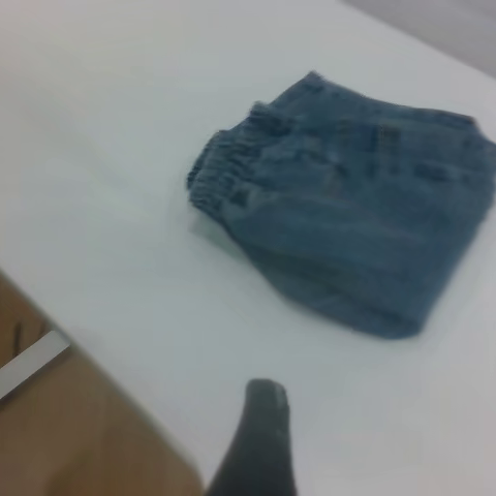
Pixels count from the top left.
**How much is the width of the pants? (in cm)**
25.4

**What's the distance to the pants from the camera position? (in cm)**
59.4

**From where this photo was taken, how far away is the white power strip? (in cm)**
52.6

**I want to know how far the white power strip at (18,372) is from the pants at (353,217). (in cm)**
33.1

